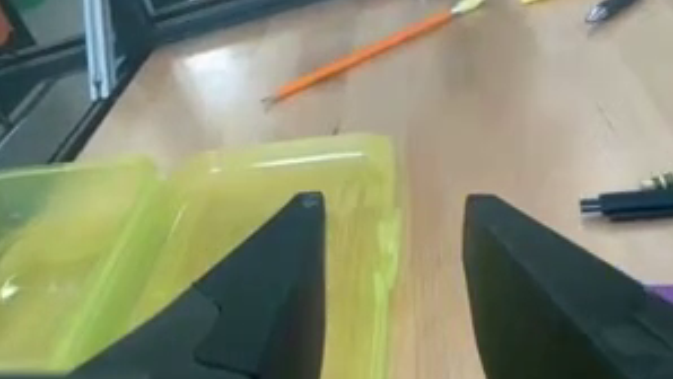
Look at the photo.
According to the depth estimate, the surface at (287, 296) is 7.1 centimetres from the camera.
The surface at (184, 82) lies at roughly 67.5 centimetres from the camera.
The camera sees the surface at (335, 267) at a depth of 37.9 centimetres.
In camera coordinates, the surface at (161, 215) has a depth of 43.6 centimetres.
